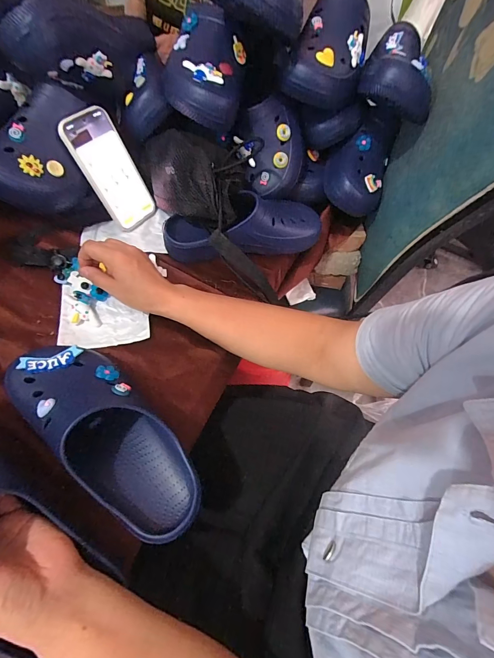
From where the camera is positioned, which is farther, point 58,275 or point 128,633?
point 58,275

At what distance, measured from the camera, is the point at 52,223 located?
1.720ft

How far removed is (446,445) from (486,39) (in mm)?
530

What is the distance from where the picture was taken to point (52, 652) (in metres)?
0.241

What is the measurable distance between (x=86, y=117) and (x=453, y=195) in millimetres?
530

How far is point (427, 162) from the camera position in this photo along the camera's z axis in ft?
1.674

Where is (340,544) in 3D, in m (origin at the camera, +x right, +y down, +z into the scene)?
(0.072, 0.165, 0.253)

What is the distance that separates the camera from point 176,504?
1.112 feet

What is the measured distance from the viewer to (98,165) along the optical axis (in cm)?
49.3

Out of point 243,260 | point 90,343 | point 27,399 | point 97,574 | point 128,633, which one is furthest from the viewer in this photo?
point 243,260

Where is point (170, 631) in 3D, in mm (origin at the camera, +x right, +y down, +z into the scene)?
(-63, 248, 270)

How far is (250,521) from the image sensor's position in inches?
16.60

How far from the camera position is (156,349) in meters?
0.450

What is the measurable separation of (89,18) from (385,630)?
0.700 metres

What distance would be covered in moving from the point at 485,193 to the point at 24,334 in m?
0.625

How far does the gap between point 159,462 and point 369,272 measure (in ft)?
1.743

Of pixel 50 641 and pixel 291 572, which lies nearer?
pixel 50 641

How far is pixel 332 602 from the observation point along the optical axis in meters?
0.229

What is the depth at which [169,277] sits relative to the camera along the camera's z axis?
1.683ft

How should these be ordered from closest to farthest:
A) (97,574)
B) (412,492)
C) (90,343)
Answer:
(412,492)
(97,574)
(90,343)

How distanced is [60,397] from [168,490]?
0.492 ft

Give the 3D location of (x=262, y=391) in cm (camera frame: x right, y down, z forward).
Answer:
(2.7, 11.0, 57.8)

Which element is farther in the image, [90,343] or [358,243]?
[358,243]
